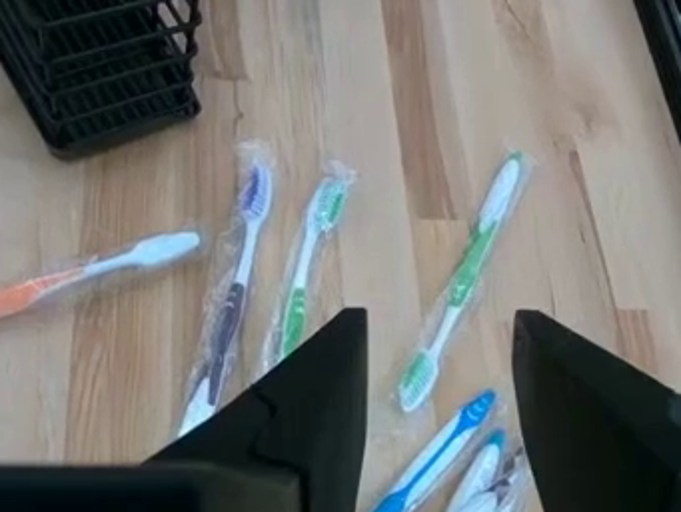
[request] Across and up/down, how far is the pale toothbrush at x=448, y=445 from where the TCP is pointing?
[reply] 2.4 centimeters right, then 16.3 centimeters down
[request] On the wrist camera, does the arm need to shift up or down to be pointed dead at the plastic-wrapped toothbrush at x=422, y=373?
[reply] down
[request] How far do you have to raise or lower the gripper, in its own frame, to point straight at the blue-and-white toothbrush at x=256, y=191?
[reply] 4.8 centimeters down
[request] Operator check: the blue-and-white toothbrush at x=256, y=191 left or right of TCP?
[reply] left
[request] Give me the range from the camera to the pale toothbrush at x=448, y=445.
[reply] roughly 32.5 centimeters
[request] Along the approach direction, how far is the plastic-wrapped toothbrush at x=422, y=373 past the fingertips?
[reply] roughly 19.0 centimeters
